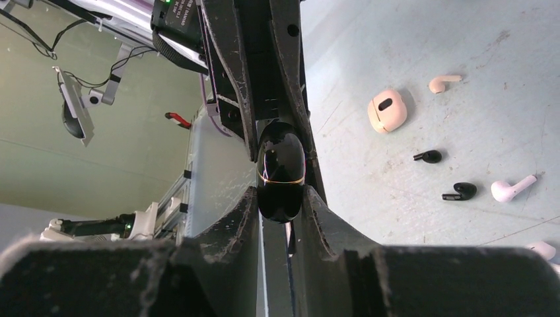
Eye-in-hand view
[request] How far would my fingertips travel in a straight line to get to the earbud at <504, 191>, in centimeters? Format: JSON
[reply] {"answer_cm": 19.9}
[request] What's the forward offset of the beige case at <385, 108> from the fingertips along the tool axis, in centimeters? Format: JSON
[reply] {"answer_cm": 18.2}
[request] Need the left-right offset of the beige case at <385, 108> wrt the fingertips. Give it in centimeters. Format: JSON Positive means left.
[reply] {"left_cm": -12.5}
